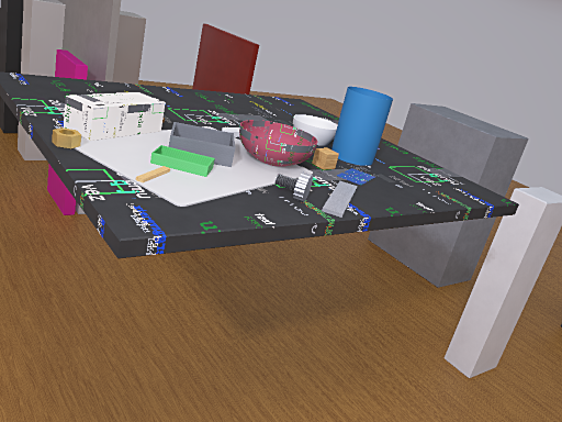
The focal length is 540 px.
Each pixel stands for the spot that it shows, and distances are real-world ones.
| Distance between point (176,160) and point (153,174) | 6.3 cm |
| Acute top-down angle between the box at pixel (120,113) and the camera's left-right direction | 58° |
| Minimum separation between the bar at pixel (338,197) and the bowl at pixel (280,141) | 7.2 cm |
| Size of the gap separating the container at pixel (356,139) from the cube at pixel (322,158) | 7.0 cm |
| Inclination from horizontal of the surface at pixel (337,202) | 0° |
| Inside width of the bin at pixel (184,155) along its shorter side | 4.6 cm |
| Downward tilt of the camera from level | 22° |
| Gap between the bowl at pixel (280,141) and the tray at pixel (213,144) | 1.0 cm |
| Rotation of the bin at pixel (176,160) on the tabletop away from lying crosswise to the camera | 6° |
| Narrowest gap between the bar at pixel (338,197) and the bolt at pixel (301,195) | 3.3 cm |
